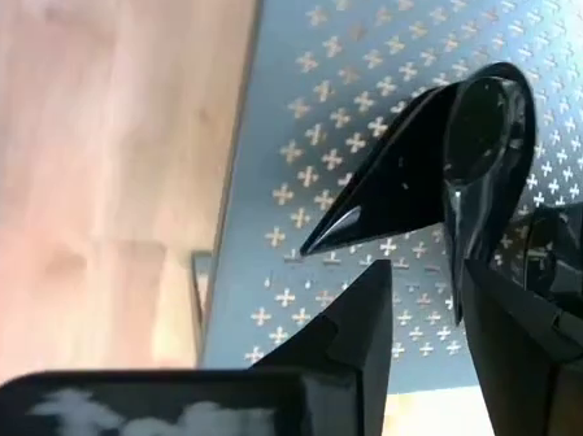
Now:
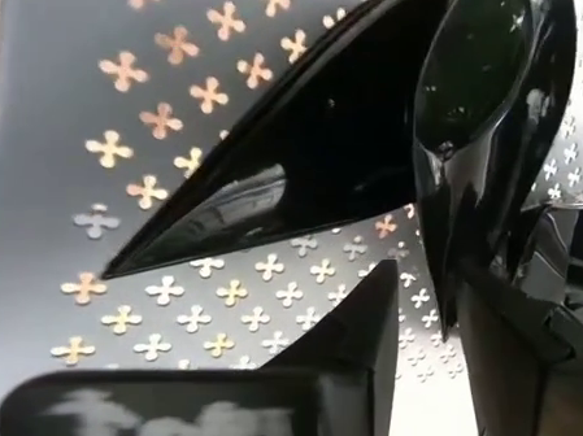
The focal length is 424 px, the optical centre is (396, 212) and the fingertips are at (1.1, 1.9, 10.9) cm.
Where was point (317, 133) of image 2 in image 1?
[394, 174]
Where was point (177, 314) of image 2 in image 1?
[337, 277]
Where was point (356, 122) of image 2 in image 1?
[417, 166]
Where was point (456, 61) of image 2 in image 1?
[459, 135]
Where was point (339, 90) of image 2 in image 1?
[406, 152]
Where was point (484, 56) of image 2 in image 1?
[476, 131]
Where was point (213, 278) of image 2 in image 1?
[356, 254]
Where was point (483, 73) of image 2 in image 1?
[479, 142]
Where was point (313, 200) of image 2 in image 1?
[396, 216]
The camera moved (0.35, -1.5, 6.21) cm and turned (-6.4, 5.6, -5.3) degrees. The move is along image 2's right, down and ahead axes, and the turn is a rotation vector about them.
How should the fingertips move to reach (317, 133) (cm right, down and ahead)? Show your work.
In image 1: (394, 174)
Lens distortion: small
Corrected for the turn = (394, 174) rotated by (6.4, -5.6, 5.3) degrees = (358, 123)
Shift in x = 358 − 317 = 41 px
Pixels from centre = 358 − 396 = -38 px
Depth = (focal length × move right − pixels from centre × move ahead) / shift = (424 × 0.35 − (-38) × 6.21) / 41 = (148.4 − (-235.98)) / 41 = 384.38 / 41 = 9.4 cm
Right of the camera = (x − centre x) × depth / focal length = (317 − 396) × 9.4 / 424 = -1.8 cm
Down from the camera = (y − centre y) × depth / focal length = (133 − 212) × 9.4 / 424 = -1.8 cm
Offset = (right, down, depth) − fingertips = (-1.8, -1.8, 9.4) − (1.1, 1.9, 10.9) = (-2.9, -3.7, -1.5) cm
Between the fingers? no
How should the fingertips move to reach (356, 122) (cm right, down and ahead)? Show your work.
In image 1: (417, 166)
Lens distortion: small
Corrected for the turn = (417, 166) rotated by (6.4, -5.6, 5.3) degrees = (382, 118)
Shift in x = 382 − 356 = 26 px
Pixels from centre = 382 − 396 = -14 px
Depth = (focal length × move right − pixels from centre × move ahead) / shift = (424 × 0.35 − (-14) × 6.21) / 26 = (148.4 − (-86.94)) / 26 = 235.34 / 26 = 9.1 cm
Right of the camera = (x − centre x) × depth / focal length = (356 − 396) × 9.1 / 424 = -0.9 cm
Down from the camera = (y − centre y) × depth / focal length = (122 − 212) × 9.1 / 424 = -1.9 cm
Offset = (right, down, depth) − fingertips = (-0.9, -1.9, 9.1) − (1.1, 1.9, 10.9) = (-2.0, -3.8, -1.8) cm
Between the fingers? no
